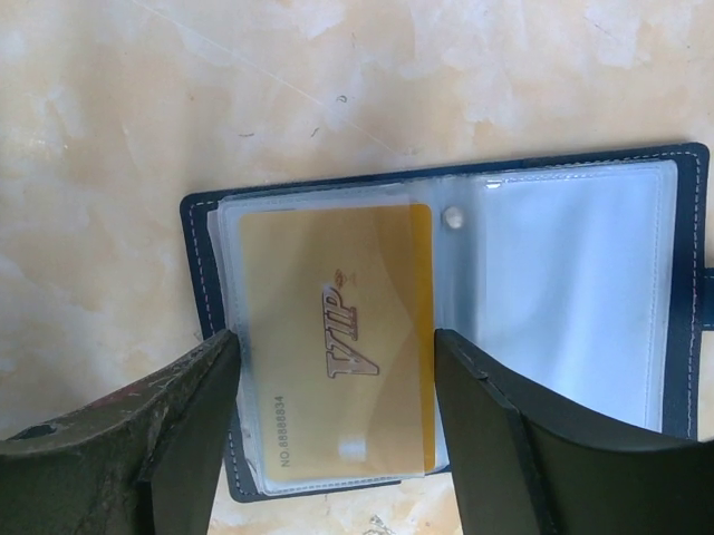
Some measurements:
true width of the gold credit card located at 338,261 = 2 inches.
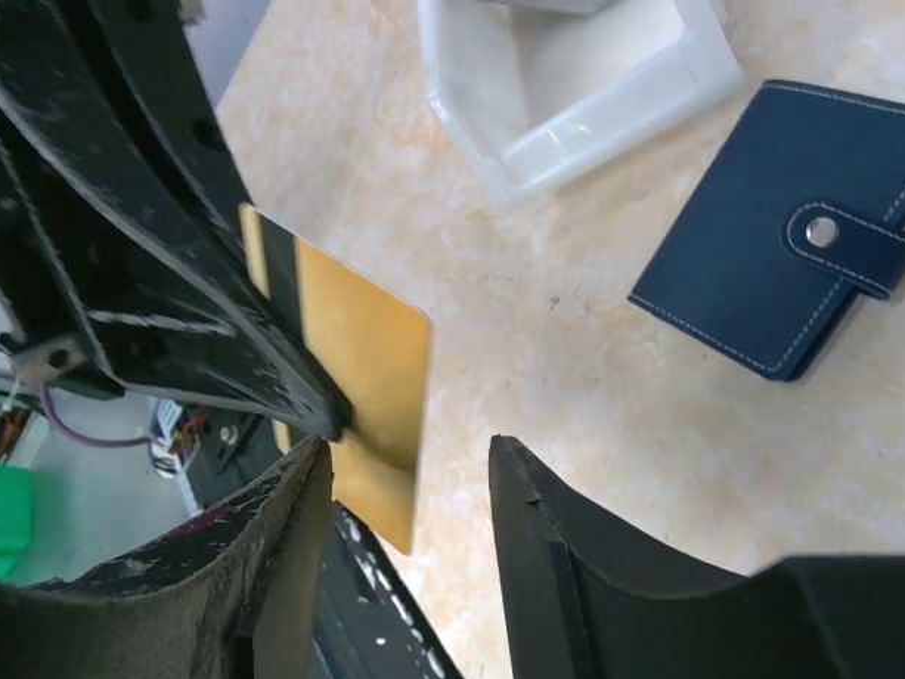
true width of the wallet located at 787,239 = 3 inches.
